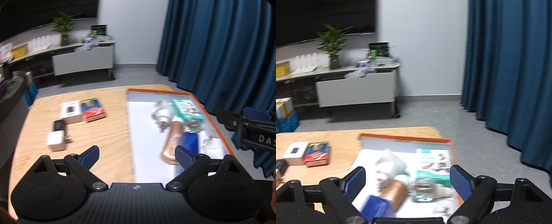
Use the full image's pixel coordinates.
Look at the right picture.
Determine whether the blue box at (375,207) is positioned farther from the camera than the spot at (288,61).
[A] No
[B] Yes
A
Give me the depth of the spot at (353,44).
[A] 1597 cm
[B] 730 cm
[C] 152 cm
[D] 334 cm
C
Can you tell how far the spot at (407,169) is from the camera?
[A] 25 cm
[B] 36 cm
B
I need to know which of the spot at (442,45) and the spot at (284,105) is farther from the camera.
[A] the spot at (442,45)
[B] the spot at (284,105)
A
What's the depth to the spot at (481,206)?
[A] 3 cm
[B] 6 cm
B
